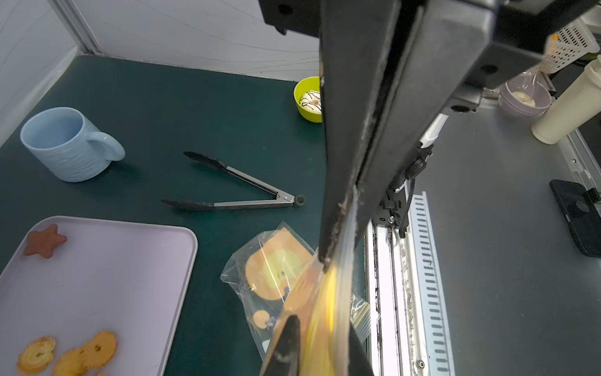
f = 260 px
### quick q: the brown star located at <43, 241> farther from cam than point <352, 139>? Reply YES or NO.
YES.

### Let me know how far beyond point <362, 104> point <250, 294> sits along the viewing direction. Reply in plain English.
34.0 cm more distance.

### Give me the range from the camera to point <408, 39>. Reply in plain English.
Roughly 7.5 cm from the viewpoint.

### Depth estimate for point <168, 126>, please. Reply in plain English.
57.7 cm or so.

### From this vantage point, how far off is point <152, 173>? Reply in plain English.
The camera is 52.3 cm from point <152, 173>.

### what depth is point <595, 219> at
Reply in plain English.
That's 50.1 cm.

### Estimate, in the real 3D scene, the distance from the brown star located at <43, 241> to point <352, 139>. Reply in plain English.
Roughly 55.9 cm in a straight line.

